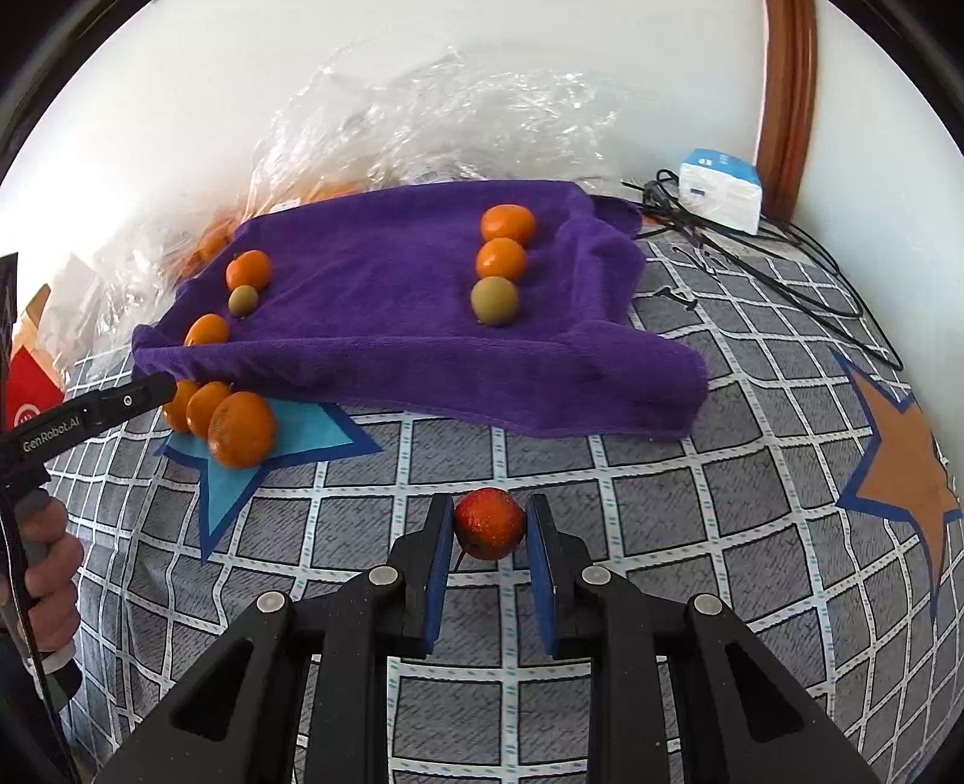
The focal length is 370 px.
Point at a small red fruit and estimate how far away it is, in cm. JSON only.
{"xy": [490, 521], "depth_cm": 10.6}
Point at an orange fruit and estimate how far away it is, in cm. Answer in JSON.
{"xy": [242, 428], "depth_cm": 15.0}
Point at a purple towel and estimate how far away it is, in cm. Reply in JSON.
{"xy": [363, 316], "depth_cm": 22.0}
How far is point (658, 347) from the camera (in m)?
0.137
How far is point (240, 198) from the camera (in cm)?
33.1
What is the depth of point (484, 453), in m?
0.161
